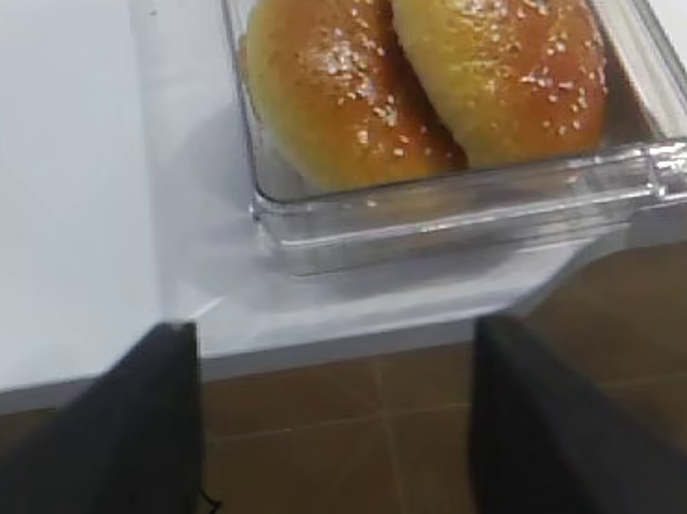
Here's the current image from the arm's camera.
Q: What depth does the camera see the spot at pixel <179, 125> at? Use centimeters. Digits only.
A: 31.2
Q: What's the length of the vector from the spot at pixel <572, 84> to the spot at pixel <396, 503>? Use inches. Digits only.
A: 34.5
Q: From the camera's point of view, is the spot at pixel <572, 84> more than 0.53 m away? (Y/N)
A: N
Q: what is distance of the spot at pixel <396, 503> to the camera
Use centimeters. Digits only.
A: 106.8
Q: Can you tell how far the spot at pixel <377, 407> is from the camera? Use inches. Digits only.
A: 43.8
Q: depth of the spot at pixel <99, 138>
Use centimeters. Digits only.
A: 30.9
